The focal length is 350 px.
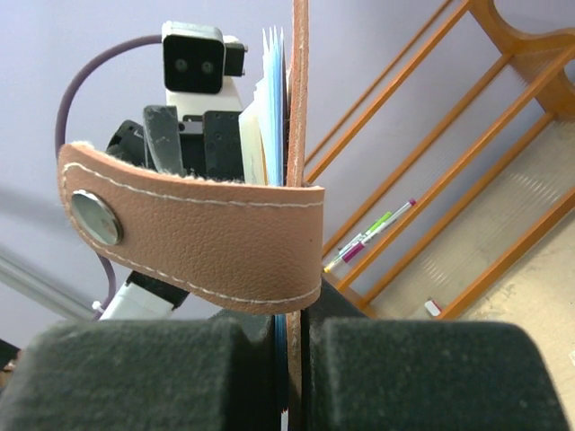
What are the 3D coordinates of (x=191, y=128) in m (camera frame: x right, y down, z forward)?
(-0.071, -0.064, 0.246)

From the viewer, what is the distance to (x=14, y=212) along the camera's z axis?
1.948ft

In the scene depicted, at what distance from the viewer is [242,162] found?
0.24 meters

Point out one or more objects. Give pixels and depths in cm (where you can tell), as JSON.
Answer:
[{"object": "wooden rack", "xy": [516, 45], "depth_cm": 53.0}, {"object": "card holder", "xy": [207, 241]}]

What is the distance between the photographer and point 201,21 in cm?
54.5

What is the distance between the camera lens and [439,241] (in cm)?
64.0

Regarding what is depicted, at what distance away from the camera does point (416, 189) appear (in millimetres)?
596

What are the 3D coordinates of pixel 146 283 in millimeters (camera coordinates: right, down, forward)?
(-138, 59, 330)

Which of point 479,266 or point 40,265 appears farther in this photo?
point 40,265

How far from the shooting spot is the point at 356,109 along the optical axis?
0.57 metres

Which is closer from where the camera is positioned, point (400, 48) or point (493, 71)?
point (493, 71)

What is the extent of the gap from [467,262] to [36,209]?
2.383 feet

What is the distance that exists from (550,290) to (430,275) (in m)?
0.19

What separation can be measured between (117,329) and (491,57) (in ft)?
2.40

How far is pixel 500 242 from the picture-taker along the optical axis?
0.54m

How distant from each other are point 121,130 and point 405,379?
31.9 centimetres

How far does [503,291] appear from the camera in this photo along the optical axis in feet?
1.59

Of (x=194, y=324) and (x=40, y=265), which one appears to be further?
(x=40, y=265)
